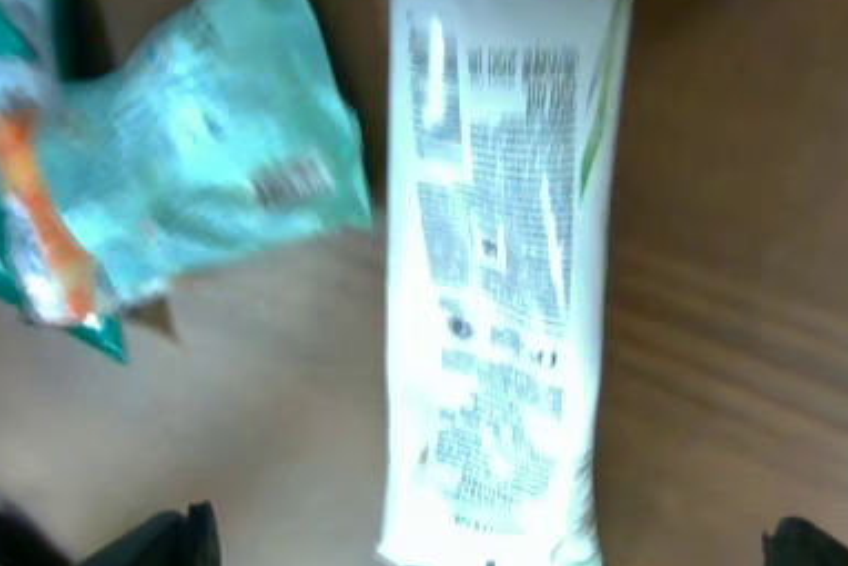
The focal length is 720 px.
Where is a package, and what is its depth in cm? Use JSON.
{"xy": [509, 14], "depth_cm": 13.0}
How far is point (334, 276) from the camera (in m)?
0.25
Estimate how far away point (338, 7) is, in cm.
20.8
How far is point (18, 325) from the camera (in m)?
0.40
